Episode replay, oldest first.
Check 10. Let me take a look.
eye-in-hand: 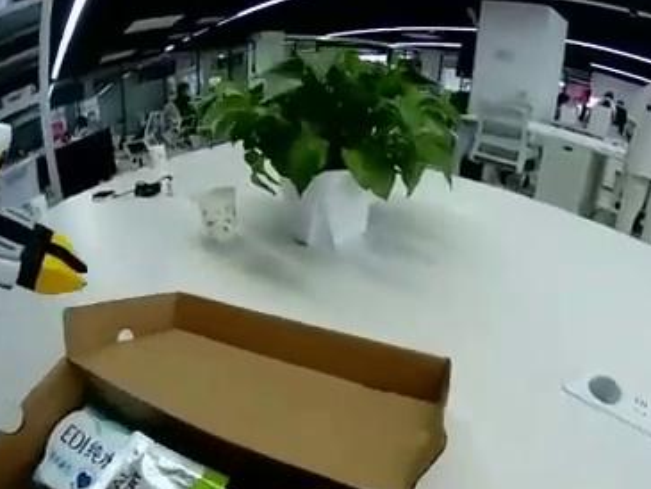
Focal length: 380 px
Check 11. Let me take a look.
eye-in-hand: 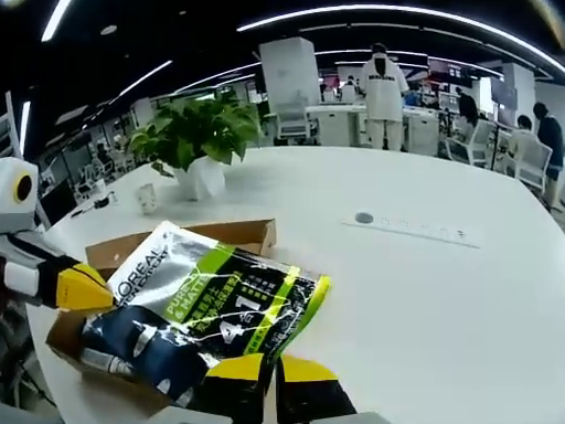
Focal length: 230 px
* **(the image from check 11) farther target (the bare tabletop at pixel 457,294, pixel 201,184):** pixel 201,184
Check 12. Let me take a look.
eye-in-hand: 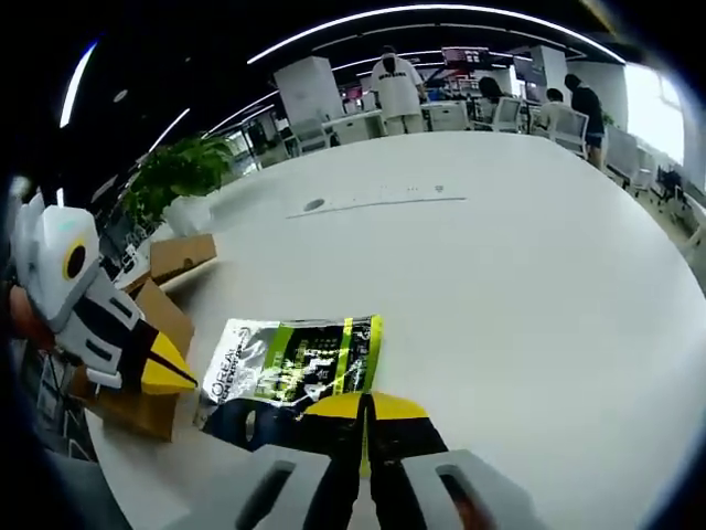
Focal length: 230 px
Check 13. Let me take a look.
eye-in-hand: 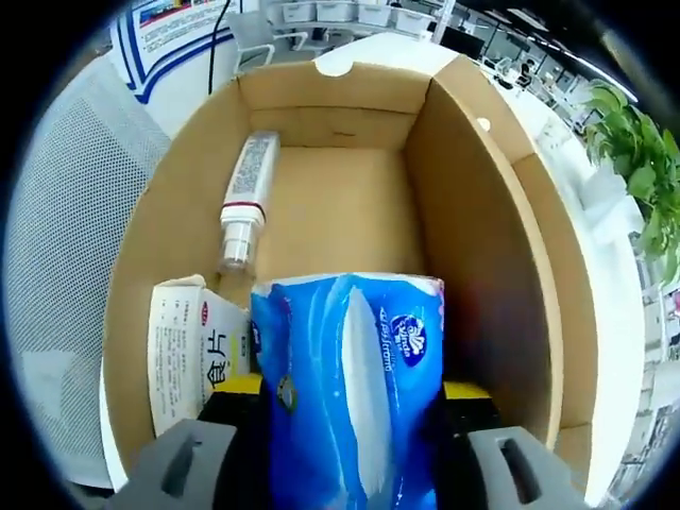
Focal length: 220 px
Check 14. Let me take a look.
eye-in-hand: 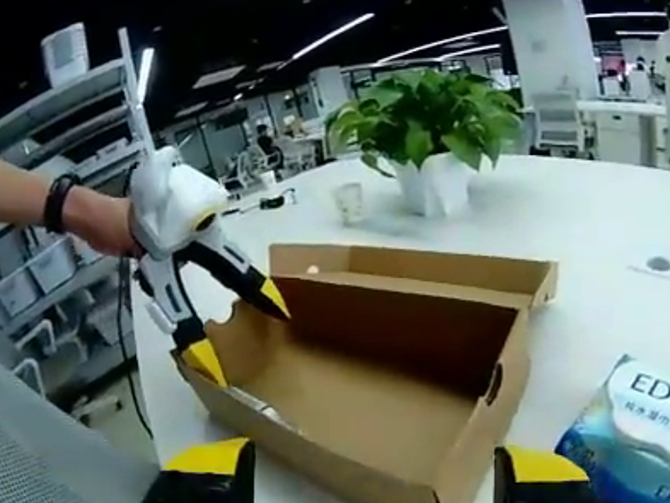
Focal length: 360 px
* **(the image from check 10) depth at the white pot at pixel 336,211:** 23 inches
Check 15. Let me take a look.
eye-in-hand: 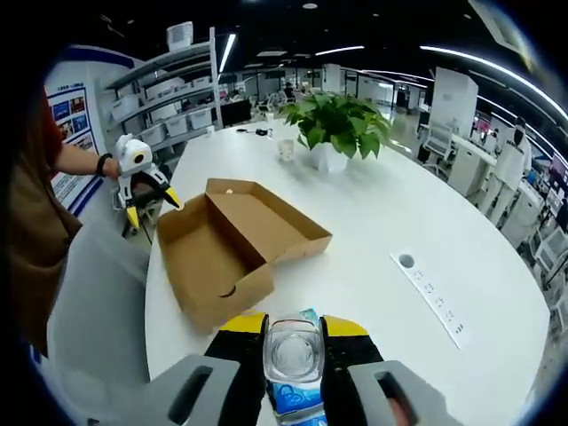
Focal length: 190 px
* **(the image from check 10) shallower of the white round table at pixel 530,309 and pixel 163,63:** the white round table at pixel 530,309
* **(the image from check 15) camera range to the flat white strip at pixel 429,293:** 12 inches
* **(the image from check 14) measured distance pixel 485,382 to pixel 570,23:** 218 inches
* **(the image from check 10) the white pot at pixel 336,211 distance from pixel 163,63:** 247 inches
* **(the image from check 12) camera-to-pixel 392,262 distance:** 9 inches
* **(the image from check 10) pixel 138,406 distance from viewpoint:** 9 inches
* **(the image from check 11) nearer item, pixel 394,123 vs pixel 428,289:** pixel 428,289
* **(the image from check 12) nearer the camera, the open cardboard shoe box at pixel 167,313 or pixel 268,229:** the open cardboard shoe box at pixel 167,313
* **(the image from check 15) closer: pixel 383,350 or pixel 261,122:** pixel 383,350
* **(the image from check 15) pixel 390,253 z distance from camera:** 16 inches
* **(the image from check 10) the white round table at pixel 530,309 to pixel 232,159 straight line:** 44 inches
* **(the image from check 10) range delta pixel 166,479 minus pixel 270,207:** -24 inches
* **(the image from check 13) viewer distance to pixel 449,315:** 5 inches
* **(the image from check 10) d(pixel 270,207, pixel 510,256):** 19 inches
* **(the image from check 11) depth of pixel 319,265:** 14 inches
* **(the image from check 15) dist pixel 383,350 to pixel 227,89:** 263 inches
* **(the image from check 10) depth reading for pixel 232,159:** 51 inches
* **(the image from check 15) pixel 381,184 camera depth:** 25 inches
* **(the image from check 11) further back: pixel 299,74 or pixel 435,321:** pixel 299,74
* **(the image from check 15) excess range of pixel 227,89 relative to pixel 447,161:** 96 inches
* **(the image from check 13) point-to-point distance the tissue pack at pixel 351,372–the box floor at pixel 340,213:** 5 inches
